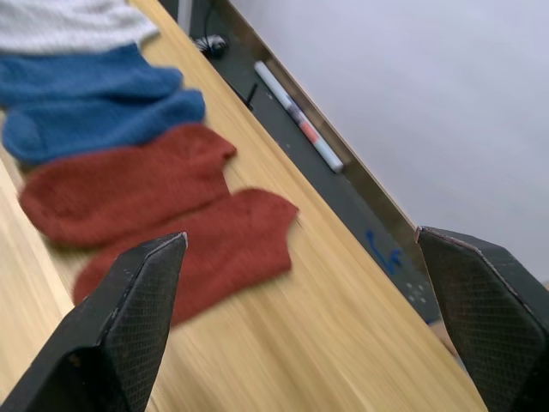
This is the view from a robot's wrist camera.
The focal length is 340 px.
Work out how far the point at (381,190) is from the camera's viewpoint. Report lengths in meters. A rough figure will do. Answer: 1.18
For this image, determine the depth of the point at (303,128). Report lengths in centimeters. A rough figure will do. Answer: 128
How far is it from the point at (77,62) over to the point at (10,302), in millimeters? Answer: 247
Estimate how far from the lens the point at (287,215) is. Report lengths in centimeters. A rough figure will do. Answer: 32
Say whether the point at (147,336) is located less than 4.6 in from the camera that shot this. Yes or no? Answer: yes
